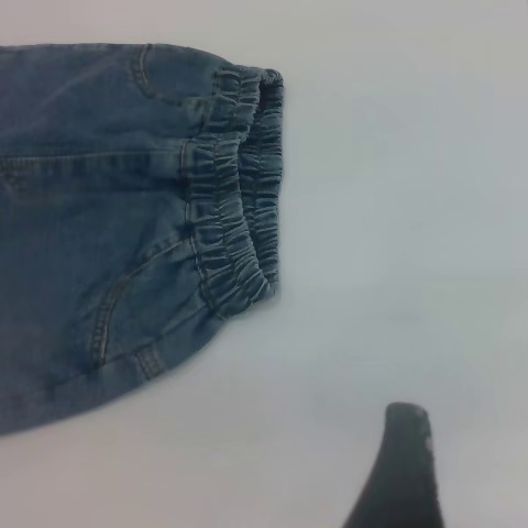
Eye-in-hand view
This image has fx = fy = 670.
The real-world width of the waistband near 231,165 is close to 6.9 cm.
The image puts the waistband near 231,165 at a depth of 51.9 cm.
